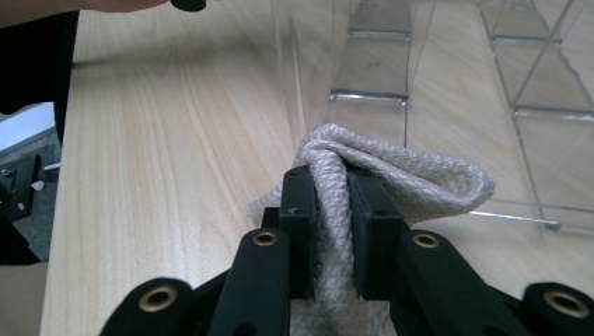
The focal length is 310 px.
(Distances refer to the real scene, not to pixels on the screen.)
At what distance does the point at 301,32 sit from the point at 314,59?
1.74 inches

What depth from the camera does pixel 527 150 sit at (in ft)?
0.50

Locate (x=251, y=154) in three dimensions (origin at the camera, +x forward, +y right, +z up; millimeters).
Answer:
(167, -24, 8)

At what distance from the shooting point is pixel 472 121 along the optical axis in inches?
6.65

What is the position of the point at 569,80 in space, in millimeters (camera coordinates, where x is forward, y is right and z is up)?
(184, 167, 54)

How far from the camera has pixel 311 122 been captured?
0.589 feet

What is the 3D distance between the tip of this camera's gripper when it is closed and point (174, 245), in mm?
72

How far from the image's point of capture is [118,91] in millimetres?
220

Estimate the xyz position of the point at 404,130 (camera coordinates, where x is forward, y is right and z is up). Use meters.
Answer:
(0.168, 0.060, 0.021)

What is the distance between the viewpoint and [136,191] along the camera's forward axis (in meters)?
0.16

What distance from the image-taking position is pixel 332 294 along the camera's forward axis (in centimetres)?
7.8

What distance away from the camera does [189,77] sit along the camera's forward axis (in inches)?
8.80

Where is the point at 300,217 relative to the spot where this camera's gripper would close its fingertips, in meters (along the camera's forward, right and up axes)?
(-0.039, -0.008, -0.003)

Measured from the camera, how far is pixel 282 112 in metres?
0.19

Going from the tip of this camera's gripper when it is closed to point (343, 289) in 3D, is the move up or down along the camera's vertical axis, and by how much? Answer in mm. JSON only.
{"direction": "down", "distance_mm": 23}

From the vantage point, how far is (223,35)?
0.864ft

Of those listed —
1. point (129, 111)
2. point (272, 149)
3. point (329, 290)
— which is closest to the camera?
point (329, 290)

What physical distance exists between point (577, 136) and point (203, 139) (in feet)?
0.66

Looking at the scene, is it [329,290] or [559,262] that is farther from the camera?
[559,262]

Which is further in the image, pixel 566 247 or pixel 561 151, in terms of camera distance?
pixel 561 151

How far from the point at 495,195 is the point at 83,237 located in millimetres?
192

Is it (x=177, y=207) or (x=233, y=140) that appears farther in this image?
(x=233, y=140)

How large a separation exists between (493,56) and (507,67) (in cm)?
1.5

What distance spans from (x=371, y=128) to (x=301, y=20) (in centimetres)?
15.0

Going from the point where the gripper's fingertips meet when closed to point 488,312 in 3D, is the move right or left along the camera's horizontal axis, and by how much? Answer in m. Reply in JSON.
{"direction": "right", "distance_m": 0.022}

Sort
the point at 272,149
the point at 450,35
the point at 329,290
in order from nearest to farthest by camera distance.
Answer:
the point at 329,290, the point at 272,149, the point at 450,35

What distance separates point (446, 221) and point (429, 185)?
4.4 cm
